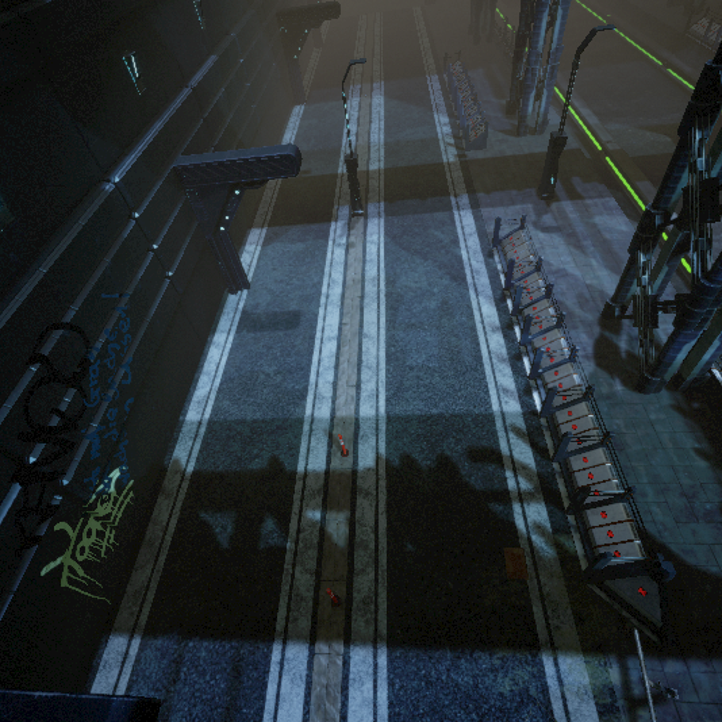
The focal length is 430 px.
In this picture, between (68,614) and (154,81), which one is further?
(154,81)

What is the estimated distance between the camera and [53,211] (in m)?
8.00

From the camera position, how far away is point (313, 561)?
9.68m

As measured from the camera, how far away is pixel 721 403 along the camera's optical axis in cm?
1047

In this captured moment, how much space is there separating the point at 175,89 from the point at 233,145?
4.15 metres

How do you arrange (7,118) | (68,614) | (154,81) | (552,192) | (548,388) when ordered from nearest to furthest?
(7,118)
(68,614)
(548,388)
(154,81)
(552,192)

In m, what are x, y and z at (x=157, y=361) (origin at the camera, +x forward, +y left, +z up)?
(11.37, 5.41, 0.00)

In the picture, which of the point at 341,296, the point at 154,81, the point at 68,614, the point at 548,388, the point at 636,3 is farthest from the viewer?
the point at 636,3

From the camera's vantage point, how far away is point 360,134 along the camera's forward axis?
75.4 feet

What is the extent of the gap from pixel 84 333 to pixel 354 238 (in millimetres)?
10890

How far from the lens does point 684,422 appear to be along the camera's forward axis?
10715mm

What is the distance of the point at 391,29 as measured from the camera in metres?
35.5

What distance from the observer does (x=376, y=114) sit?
24.5 m

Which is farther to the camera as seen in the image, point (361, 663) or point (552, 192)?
point (552, 192)

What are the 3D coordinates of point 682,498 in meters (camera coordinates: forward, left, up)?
(9.66, -6.89, -2.92)

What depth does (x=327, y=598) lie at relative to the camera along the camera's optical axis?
9172 mm

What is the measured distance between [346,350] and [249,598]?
22.7 feet

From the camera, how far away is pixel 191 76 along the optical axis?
547 inches

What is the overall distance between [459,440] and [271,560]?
523 centimetres

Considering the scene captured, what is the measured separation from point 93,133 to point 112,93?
145 cm

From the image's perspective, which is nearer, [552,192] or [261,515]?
[261,515]

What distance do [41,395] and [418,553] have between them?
7.93m

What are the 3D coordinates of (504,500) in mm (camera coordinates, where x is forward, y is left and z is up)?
(10024, -3233, -3128)
